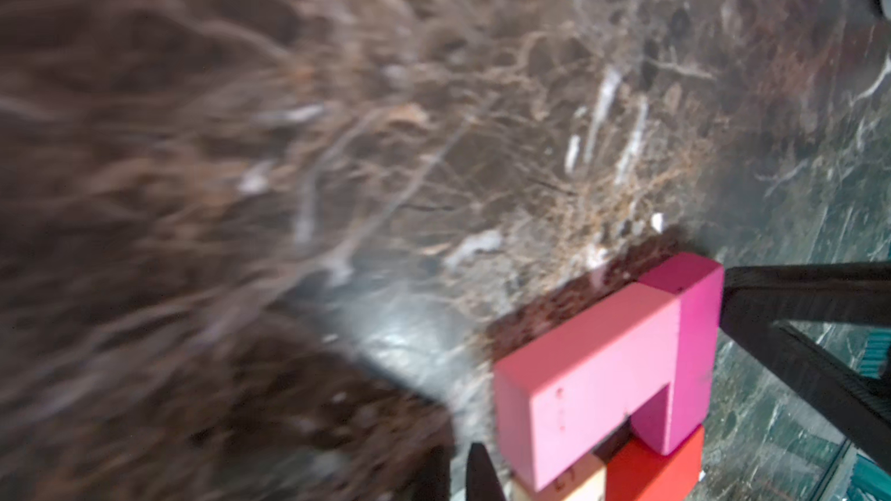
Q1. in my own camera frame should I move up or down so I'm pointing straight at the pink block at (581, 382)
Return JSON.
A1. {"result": "up"}

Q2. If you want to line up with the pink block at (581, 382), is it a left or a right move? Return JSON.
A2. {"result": "right"}

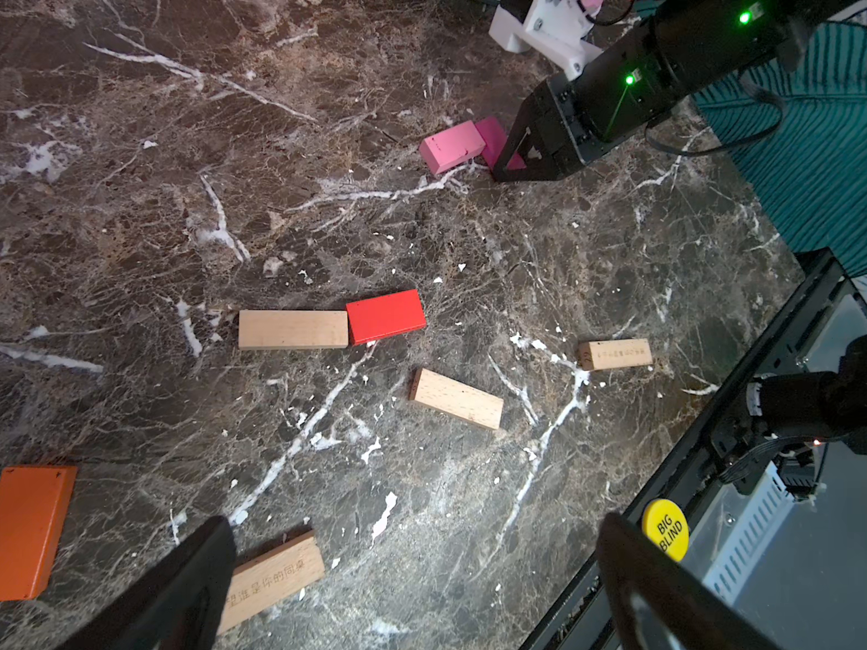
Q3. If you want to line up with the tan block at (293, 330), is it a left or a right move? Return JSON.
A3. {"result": "left"}

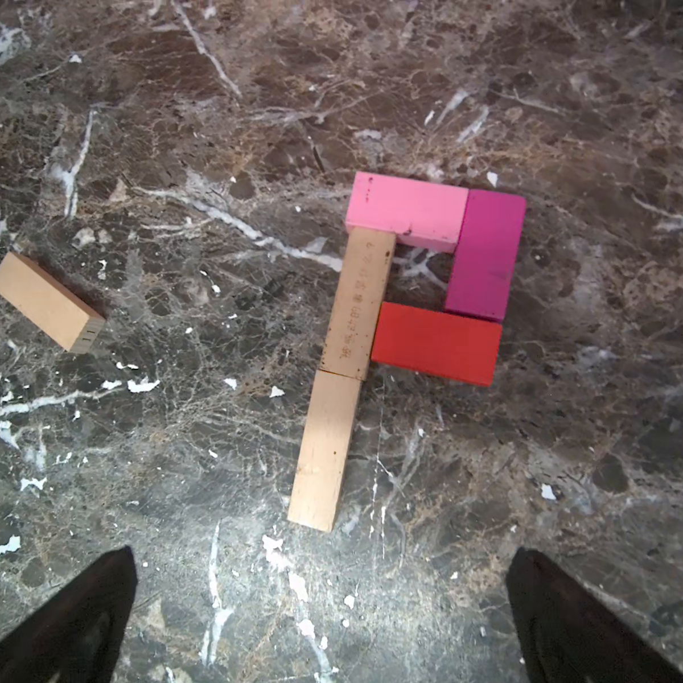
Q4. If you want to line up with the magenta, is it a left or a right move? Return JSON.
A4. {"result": "right"}

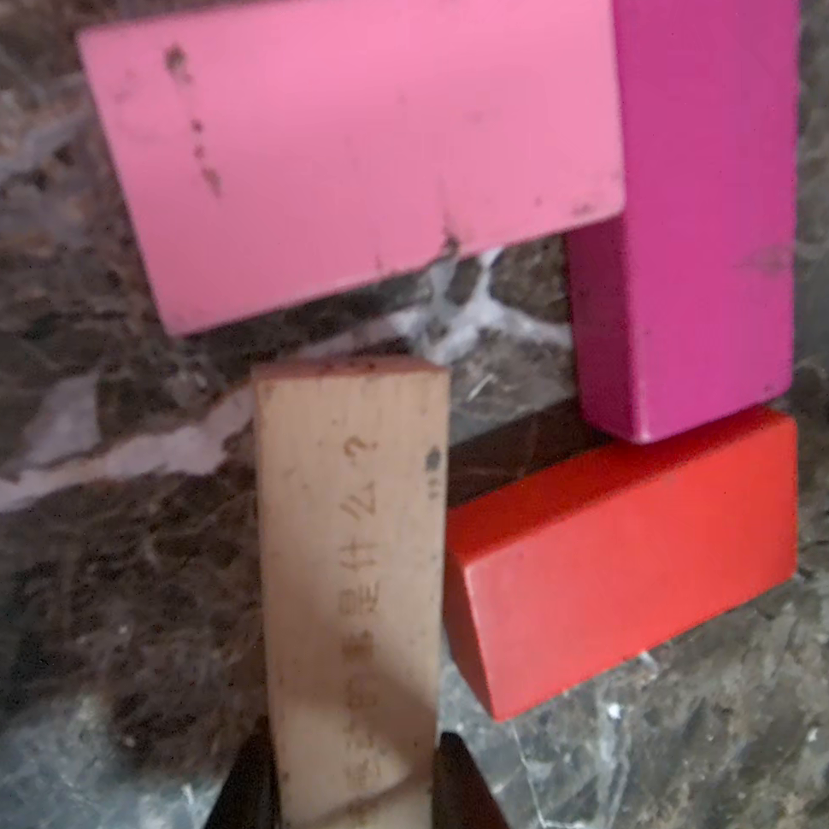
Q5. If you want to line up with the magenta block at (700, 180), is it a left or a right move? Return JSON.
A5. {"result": "right"}

